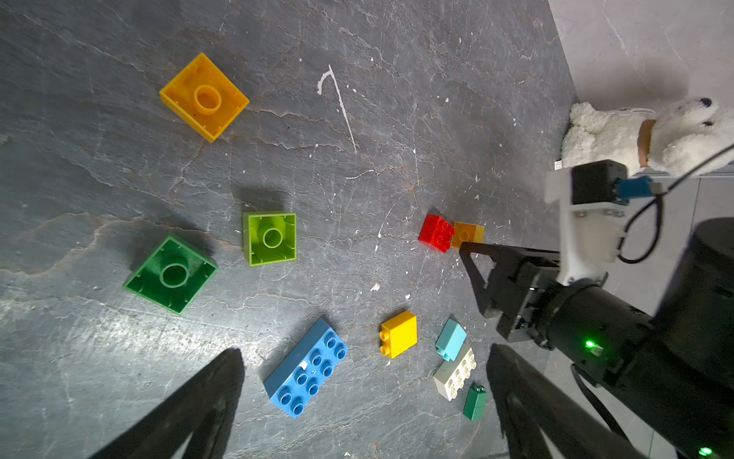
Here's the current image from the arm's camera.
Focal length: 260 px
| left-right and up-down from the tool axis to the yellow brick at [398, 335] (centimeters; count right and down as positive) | 3.4, 13.5 |
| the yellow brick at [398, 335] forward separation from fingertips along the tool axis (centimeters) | 12.7 |
